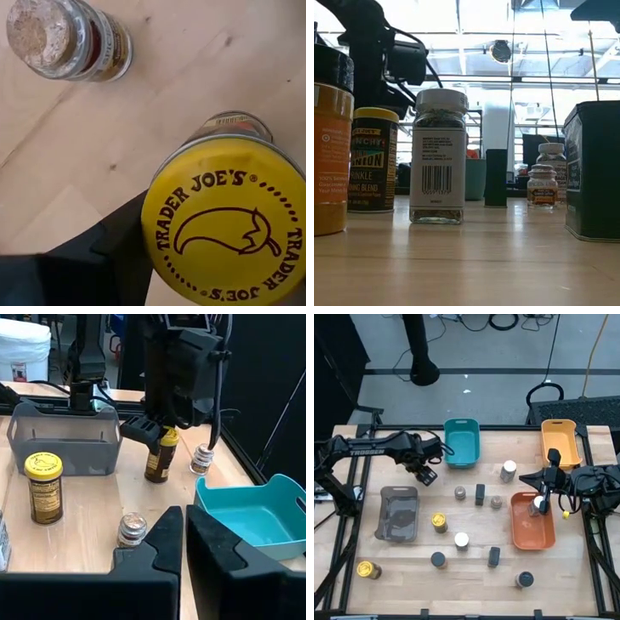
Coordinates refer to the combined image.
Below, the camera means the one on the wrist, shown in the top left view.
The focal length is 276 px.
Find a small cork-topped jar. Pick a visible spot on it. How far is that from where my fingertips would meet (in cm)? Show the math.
Where the fingertips would meet: pixel (218, 203), depth ≈ 11.0 cm
Small cork-topped jar: pixel (70, 38), depth ≈ 11.9 cm
Ahead = object depth - fingertip depth = 11.9 - 11.0 = 0.9 cm
Right of the fingertips ≈ -6.4 cm
Down from the fingertips ≈ -7.0 cm
Distance = sqrt(ahead^2 + right^2 + down^2) = sqrt(0.9^2 + (-6.4)^2 + (-7.0)^2) = 9.5 cm
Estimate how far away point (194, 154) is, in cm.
6.7
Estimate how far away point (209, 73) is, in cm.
16.5
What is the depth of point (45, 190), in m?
0.208
